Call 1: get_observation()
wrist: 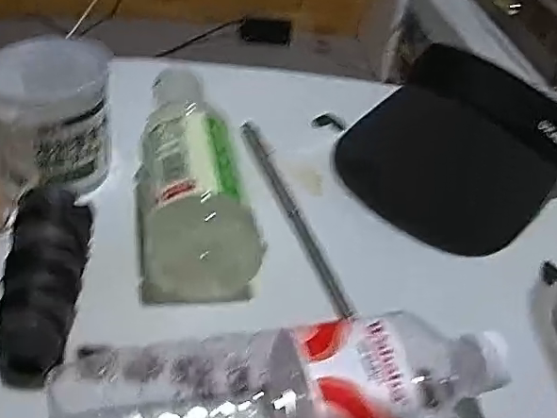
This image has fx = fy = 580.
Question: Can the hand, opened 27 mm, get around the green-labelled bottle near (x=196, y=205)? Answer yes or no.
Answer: no

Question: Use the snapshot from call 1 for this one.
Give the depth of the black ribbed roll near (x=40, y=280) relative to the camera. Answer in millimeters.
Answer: 291

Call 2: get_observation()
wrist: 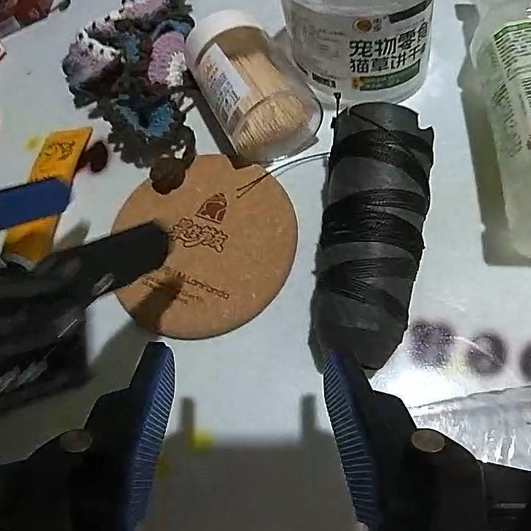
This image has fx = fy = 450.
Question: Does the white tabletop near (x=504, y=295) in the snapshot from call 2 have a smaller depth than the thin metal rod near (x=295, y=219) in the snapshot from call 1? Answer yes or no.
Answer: yes

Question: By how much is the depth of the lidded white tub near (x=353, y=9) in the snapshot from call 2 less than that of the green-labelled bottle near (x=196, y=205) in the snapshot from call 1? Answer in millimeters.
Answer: 127

